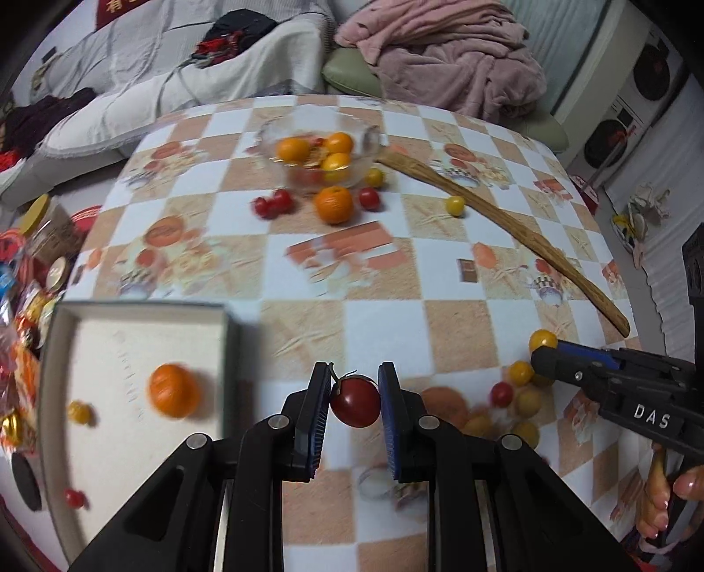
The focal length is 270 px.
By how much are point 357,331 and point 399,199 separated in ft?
0.499

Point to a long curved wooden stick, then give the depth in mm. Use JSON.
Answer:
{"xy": [505, 219], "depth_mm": 272}

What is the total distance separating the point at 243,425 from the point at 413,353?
13.7 centimetres

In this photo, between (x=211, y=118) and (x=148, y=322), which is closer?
(x=148, y=322)

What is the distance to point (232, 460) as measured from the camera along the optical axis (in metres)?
0.065

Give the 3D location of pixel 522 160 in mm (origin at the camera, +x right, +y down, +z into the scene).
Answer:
(291, -244, 360)

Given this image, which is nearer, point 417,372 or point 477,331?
point 417,372

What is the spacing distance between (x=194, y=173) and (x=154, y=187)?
57mm

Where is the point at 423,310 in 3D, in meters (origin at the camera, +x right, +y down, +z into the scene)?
(0.057, 0.008, 0.219)

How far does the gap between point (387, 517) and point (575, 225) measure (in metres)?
0.460

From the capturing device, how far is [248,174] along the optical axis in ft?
0.865

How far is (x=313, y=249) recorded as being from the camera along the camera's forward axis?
0.230m

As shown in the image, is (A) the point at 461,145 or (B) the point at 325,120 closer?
(B) the point at 325,120

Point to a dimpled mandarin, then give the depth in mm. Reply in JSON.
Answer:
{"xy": [173, 390], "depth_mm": 136}

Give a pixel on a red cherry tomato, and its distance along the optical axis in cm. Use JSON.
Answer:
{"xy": [355, 401], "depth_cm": 10.7}

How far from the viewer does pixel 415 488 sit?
159mm

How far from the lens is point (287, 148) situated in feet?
0.799

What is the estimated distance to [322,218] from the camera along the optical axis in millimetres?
231

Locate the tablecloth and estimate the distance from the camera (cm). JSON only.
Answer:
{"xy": [462, 317], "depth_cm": 22.1}

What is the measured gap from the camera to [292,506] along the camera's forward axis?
144mm

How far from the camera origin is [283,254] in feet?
0.735
